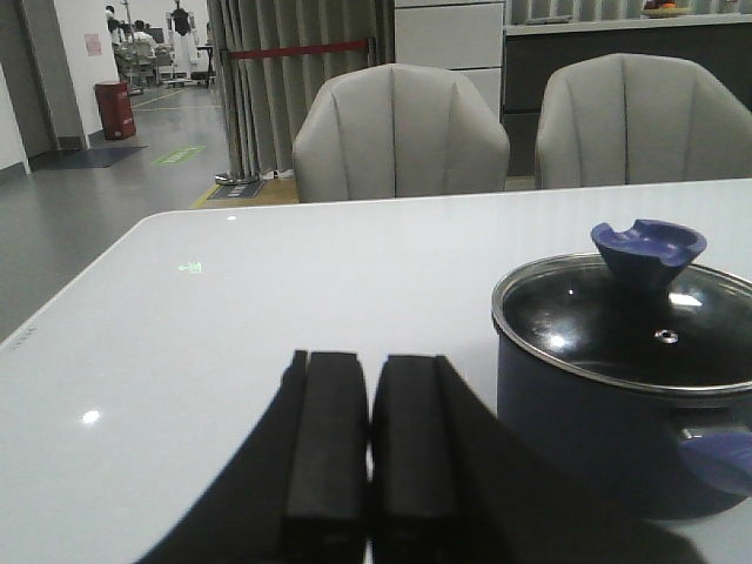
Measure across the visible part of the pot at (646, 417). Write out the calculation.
Actual size: about 15.0 cm
Edge pixels: (622, 233), (622, 503)
Apparent size = 503 - 233 = 270 px
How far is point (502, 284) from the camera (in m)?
0.396
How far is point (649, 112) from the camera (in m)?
1.262
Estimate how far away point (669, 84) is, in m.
1.252
